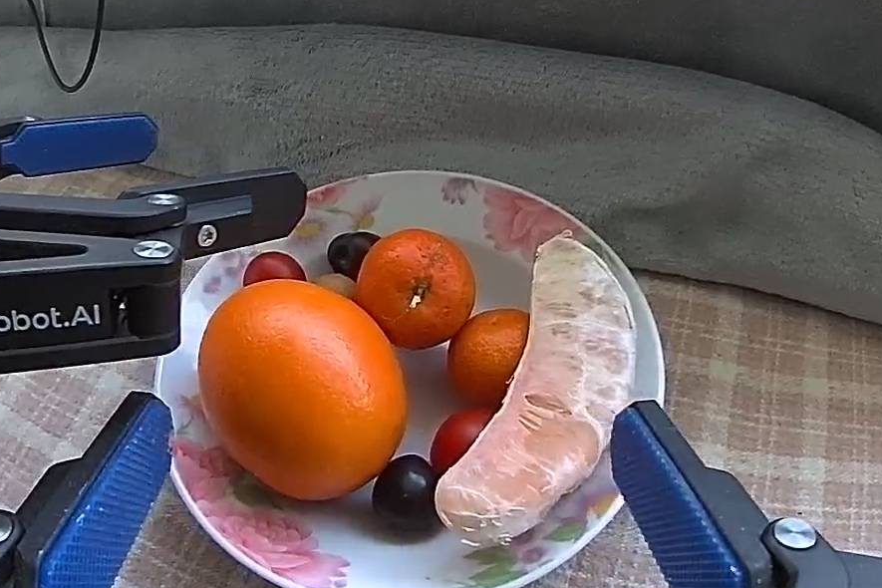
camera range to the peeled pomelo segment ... 17.7 cm.
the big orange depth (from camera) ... 16.8 cm.
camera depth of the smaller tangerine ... 20.0 cm.
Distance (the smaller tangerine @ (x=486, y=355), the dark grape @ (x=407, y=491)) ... 5.2 cm.
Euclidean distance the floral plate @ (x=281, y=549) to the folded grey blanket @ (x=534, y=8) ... 23.3 cm.
